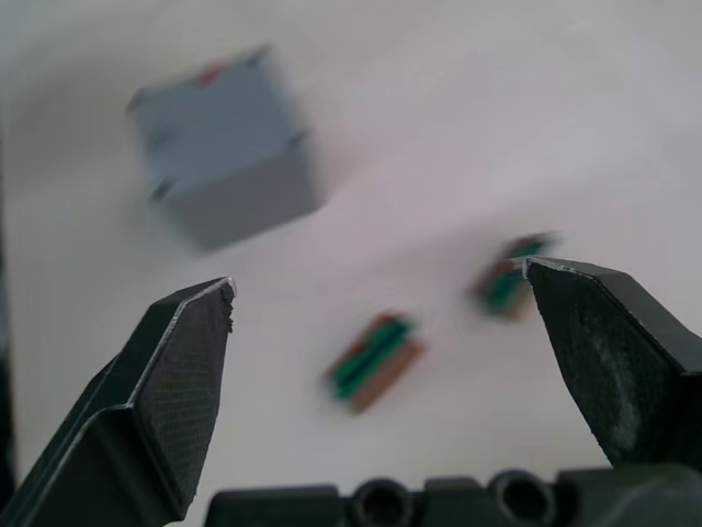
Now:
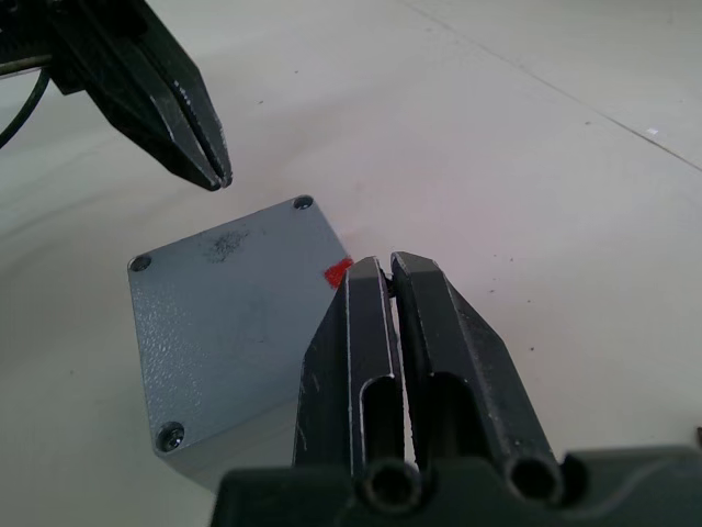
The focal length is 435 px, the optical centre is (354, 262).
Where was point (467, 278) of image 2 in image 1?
[421, 125]
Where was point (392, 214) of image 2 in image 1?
[373, 69]
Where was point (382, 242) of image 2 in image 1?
[360, 91]
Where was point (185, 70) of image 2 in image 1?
out of view
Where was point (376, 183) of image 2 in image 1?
[366, 40]
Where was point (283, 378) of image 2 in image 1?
[258, 161]
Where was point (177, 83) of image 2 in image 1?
out of view
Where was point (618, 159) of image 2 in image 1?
[585, 35]
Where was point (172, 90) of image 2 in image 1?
out of view
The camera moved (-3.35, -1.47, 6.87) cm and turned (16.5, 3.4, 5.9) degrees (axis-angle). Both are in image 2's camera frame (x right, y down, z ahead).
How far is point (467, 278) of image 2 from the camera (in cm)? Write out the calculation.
Same point in image 1: (421, 125)
Lens distortion: small
Without the rotation = (421, 125) rotated by (-16.5, -3.4, -5.9) degrees = (385, 250)
Shift in x = 385 − 467 = -82 px
Pixels from centre = 385 − 354 = 31 px
Depth = (focal length × move right − pixels from centre × move ahead) ÷ shift = (435 × (-3.35) − 31 × 6.87) ÷ (-82) = (-1457.25 − 212.97) ÷ (-82) = -1670.22 ÷ (-82) = 20.4 cm
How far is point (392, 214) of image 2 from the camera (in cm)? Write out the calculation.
Same point in image 1: (373, 69)
Lens distortion: small
Without the rotation = (373, 69) rotated by (-16.5, -3.4, -5.9) degrees = (334, 206)
Shift in x = 334 − 392 = -58 px
Pixels from centre = 334 − 354 = -20 px
Depth = (focal length × move right − pixels from centre × move ahead) ÷ shift = (435 × (-3.35) − (-20) × 6.87) ÷ (-58) = (-1457.25 − (-137.4)) ÷ (-58) = -1319.85 ÷ (-58) = 22.8 cm
